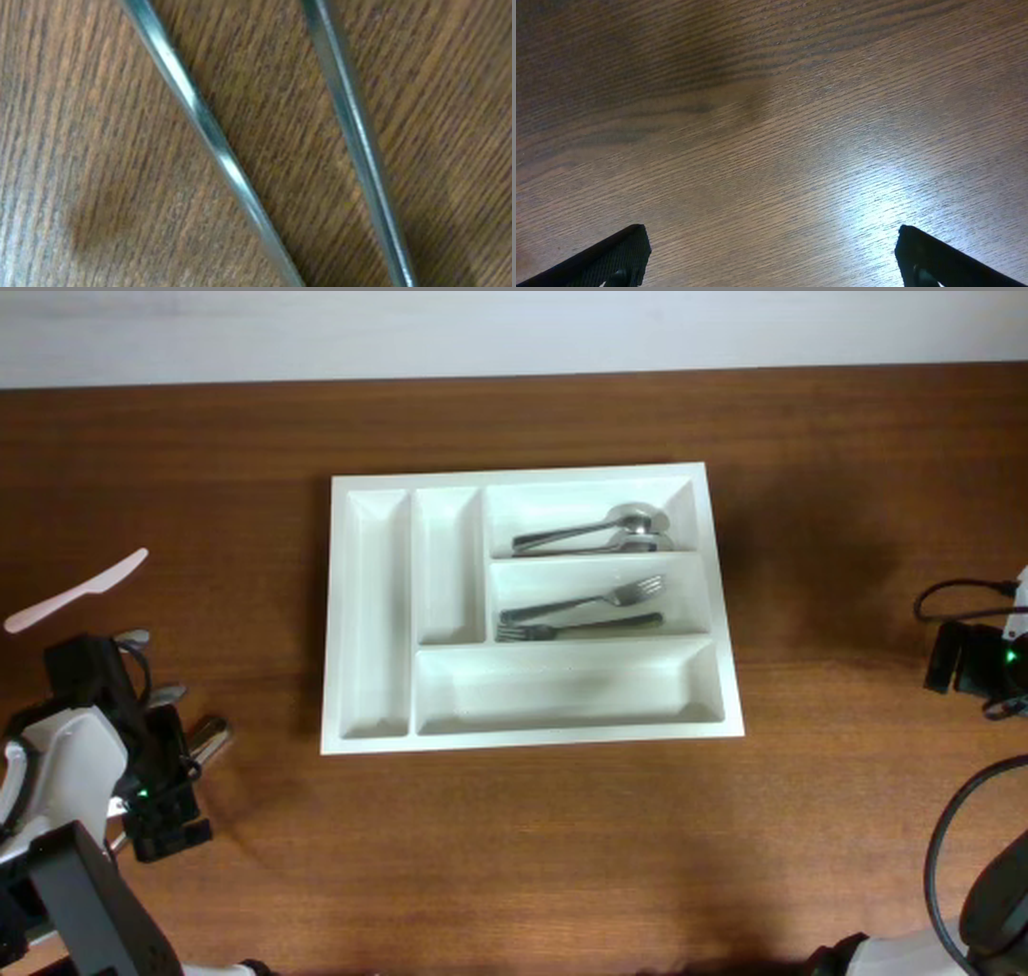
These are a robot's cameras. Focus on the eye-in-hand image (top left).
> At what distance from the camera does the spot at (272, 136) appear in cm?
10.1
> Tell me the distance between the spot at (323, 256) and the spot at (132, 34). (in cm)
7.0
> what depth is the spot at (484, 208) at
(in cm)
11.2
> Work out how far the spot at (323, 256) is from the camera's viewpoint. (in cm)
11.2
